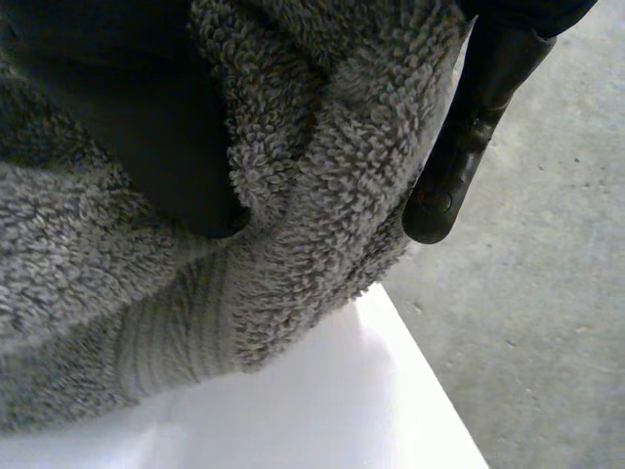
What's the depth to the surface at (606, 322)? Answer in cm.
59.1 cm.
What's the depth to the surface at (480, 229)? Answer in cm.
53.1 cm.
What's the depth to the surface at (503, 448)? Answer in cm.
64.8 cm.
